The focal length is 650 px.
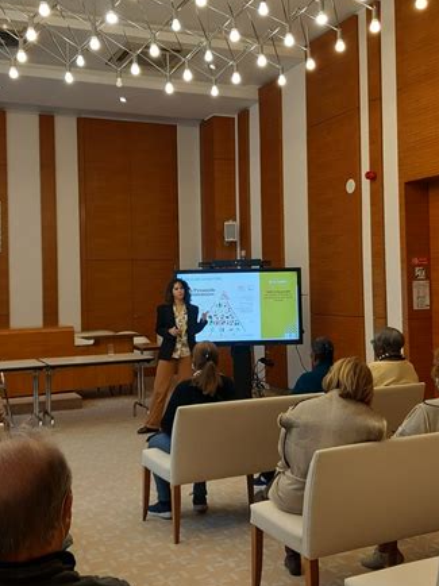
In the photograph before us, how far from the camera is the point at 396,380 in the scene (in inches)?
164

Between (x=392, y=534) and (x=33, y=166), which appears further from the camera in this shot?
(x=33, y=166)

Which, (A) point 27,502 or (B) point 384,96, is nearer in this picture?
(A) point 27,502

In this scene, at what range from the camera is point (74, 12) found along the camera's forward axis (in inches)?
259

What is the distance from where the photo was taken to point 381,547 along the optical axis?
3238 mm

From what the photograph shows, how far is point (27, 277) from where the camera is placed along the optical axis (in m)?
9.32

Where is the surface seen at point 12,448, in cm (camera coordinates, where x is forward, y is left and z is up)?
(122, 39, -30)

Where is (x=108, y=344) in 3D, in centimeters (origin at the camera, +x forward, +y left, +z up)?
(768, 132, -62)

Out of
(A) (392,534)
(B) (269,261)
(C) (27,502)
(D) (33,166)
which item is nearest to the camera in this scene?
(C) (27,502)

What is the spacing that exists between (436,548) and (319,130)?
5.03 meters

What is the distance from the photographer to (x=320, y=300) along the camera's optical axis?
24.6 feet

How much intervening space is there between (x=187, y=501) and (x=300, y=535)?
1771 millimetres

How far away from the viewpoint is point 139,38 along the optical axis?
6.88m

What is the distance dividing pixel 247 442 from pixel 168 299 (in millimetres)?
2905

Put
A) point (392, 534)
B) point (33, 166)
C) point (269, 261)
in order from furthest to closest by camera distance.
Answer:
1. point (33, 166)
2. point (269, 261)
3. point (392, 534)

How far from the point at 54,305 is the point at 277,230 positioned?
3.49m

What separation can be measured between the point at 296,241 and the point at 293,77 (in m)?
1.97

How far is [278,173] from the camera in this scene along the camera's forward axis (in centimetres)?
824

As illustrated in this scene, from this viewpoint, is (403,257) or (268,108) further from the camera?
(268,108)

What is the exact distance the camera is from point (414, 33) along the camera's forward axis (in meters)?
5.99

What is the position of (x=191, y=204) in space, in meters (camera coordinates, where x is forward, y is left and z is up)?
(10.21, 0.45, 1.40)

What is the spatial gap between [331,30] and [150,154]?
3.75 m

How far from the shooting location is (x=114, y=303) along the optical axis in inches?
383
